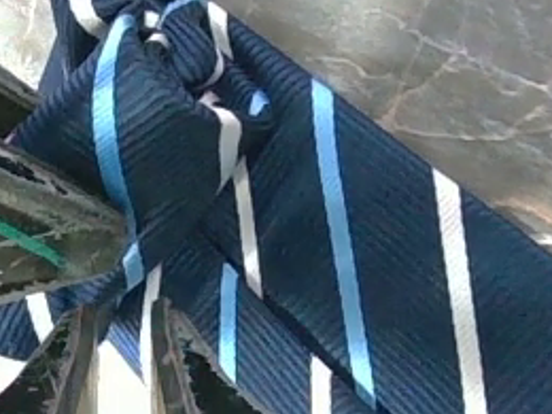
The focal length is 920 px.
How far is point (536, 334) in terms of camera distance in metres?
0.14

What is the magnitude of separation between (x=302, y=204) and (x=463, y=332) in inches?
1.26

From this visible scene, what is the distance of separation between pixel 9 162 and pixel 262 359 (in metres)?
0.06

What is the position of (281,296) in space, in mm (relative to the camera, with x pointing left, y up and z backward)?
(0, -15, -154)

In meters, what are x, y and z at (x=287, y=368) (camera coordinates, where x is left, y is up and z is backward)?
(-0.001, -0.027, -0.152)

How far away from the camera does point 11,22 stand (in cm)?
19.1

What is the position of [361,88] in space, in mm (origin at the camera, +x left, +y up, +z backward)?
(-13, 19, -152)

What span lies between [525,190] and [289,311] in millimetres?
41

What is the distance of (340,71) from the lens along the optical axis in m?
0.15

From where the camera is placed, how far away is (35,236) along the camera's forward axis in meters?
0.13

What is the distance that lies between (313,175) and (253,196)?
0.01 m

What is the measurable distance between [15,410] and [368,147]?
73mm

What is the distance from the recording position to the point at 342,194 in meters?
0.15

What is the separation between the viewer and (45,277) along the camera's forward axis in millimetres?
137

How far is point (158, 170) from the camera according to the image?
14.0 cm

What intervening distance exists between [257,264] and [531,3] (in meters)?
0.06

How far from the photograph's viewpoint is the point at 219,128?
0.14 meters

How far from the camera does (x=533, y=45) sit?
0.14m
